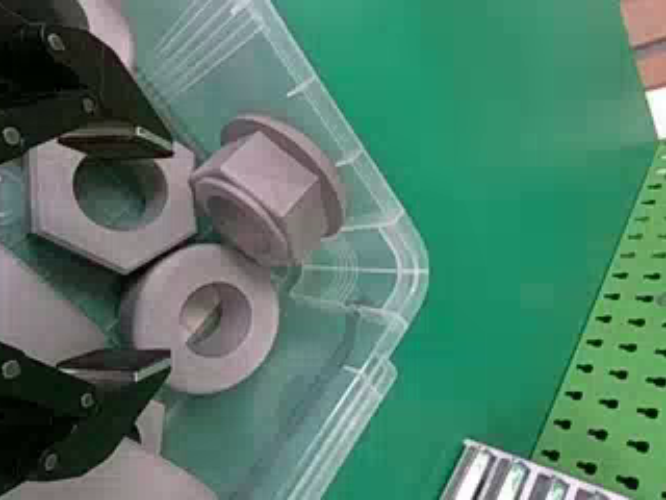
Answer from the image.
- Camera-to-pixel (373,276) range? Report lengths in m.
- Along the camera's viewing axis, pixel (373,276) is 0.319 m out.
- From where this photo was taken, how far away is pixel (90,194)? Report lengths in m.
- The range from the camera to pixel (90,194) is 0.306 m.
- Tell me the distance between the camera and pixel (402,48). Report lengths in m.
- The image puts pixel (402,48) at a depth of 0.494 m.
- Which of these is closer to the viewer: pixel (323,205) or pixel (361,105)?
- Of pixel (323,205) and pixel (361,105), the camera is closer to pixel (323,205).
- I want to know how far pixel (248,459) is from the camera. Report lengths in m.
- From the look of it, pixel (248,459) is 0.273 m from the camera.
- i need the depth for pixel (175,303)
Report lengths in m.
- Seen from the camera, pixel (175,303) lies at a depth of 0.283 m.
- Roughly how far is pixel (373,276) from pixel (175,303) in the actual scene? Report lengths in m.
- distance from pixel (373,276) to pixel (175,303) is roughly 0.131 m
